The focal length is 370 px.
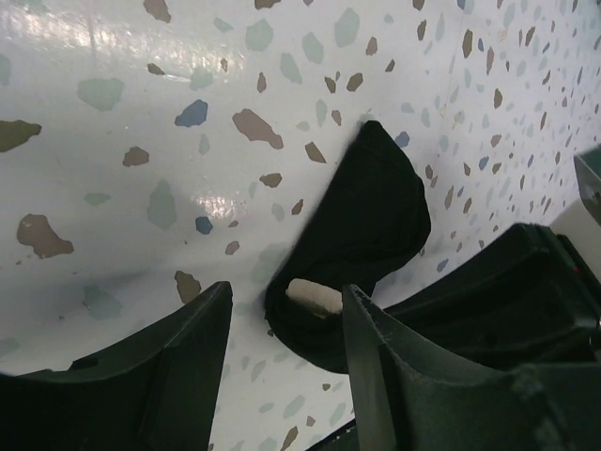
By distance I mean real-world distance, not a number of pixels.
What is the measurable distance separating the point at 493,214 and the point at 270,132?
30.2 centimetres

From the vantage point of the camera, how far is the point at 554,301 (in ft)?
0.545

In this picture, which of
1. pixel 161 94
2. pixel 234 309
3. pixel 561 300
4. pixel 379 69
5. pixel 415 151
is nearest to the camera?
pixel 161 94

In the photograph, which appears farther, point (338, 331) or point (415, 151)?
point (415, 151)

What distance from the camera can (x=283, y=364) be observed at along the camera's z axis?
0.233 m

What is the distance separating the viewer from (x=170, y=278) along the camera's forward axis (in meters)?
0.166

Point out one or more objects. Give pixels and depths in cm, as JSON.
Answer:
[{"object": "underwear", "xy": [362, 221], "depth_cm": 23.2}]

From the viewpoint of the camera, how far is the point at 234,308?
19.5 cm

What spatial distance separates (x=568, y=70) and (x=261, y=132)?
0.426 m

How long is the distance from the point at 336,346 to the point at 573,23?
43.5cm

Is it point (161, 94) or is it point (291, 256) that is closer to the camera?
point (161, 94)

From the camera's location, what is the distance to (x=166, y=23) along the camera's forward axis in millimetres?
136

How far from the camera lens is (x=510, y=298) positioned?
0.193m

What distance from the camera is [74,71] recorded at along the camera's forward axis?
12.2cm

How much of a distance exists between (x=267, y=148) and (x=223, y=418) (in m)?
0.156

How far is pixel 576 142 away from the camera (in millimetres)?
512

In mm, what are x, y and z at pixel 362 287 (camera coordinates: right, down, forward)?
(37, 39, 246)

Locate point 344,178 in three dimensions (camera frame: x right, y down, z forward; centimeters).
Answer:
(2.2, -3.0, 21.7)
